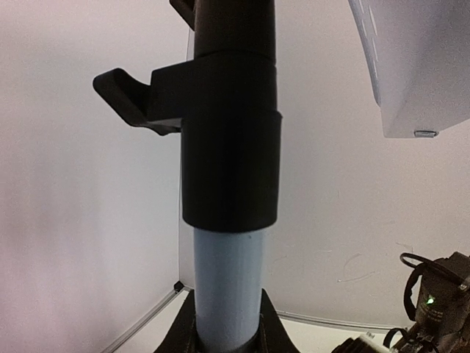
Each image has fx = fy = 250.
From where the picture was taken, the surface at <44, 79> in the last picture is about 27.1 cm away.
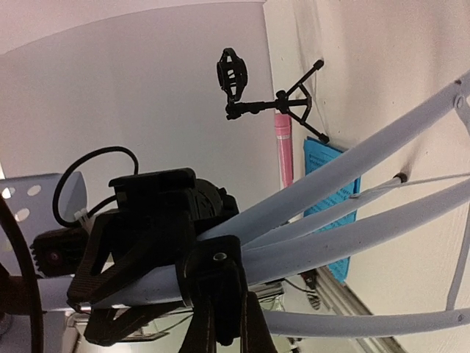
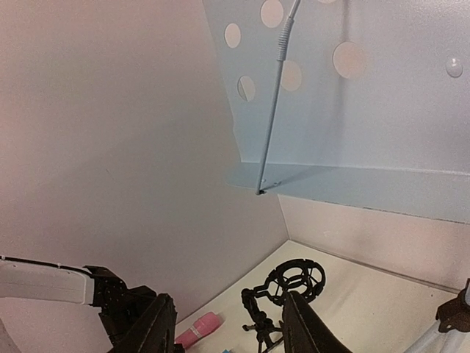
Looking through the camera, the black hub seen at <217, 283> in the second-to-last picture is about 9.2 cm away.
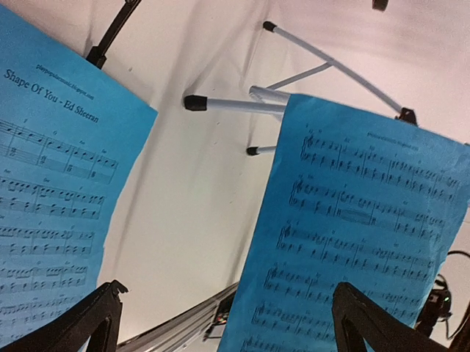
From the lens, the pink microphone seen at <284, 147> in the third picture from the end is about 68.8 cm away.
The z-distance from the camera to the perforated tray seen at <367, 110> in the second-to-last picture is 11.4 cm.
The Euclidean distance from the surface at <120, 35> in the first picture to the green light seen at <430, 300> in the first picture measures 56.7 cm.
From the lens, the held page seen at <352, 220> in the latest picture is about 18.4 cm away.
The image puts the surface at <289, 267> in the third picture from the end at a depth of 11.9 cm.
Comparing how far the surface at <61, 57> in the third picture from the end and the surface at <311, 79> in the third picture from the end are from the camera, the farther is the surface at <61, 57> in the third picture from the end.
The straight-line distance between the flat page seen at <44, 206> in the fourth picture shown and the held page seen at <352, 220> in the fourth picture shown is 24.5 cm.
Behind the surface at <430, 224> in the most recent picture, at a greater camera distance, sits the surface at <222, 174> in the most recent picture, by 28.1 cm.
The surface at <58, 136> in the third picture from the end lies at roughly 65.7 cm from the camera.
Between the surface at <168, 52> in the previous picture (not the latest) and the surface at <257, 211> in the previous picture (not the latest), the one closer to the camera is the surface at <168, 52> in the previous picture (not the latest).
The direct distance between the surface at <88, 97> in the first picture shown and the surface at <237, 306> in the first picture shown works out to 40.6 cm.
